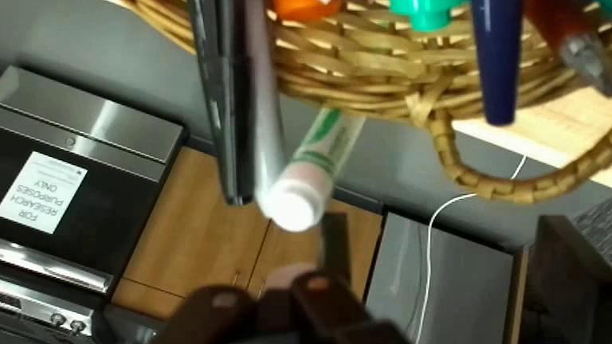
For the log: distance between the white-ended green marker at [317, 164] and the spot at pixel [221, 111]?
The estimated distance from the spot at pixel [221, 111] to the white-ended green marker at [317, 164] is 2.9 centimetres.
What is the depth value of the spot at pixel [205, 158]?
Looking through the camera, the spot at pixel [205, 158] is about 244.3 centimetres away.
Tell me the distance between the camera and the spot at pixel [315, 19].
The spot at pixel [315, 19] has a depth from the camera of 16.2 centimetres.
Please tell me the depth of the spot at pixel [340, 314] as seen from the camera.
The depth at the spot at pixel [340, 314] is 10.9 centimetres.
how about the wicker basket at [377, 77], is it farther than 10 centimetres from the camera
Yep
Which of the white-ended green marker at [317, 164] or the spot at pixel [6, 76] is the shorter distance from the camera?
Between the white-ended green marker at [317, 164] and the spot at pixel [6, 76], the one more in the foreground is the white-ended green marker at [317, 164].
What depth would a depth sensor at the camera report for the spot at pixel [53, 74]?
The range from the camera to the spot at pixel [53, 74] is 238.6 centimetres.
